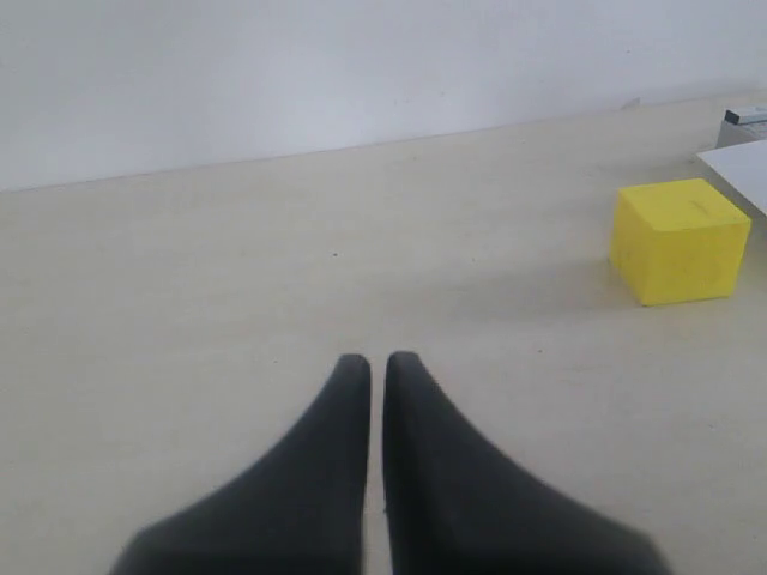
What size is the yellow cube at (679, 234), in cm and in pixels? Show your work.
Real span ≈ 8.2 cm
Opposite edges: (673, 181), (687, 300)
Span in the image = √((687 - 673)² + (300 - 181)²) = 120 px
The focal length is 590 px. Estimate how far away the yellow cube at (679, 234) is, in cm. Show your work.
Distance = focal length × real span / span in the image = 590 × 8.2 / 120 = 40.3 cm
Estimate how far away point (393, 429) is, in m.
0.095
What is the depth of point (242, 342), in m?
0.404
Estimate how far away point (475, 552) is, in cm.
5.2
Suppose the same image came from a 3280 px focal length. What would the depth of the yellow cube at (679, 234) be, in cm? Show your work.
Distance = focal length × real span / span in the image = 3280 × 8.2 / 120 = 224.1 cm
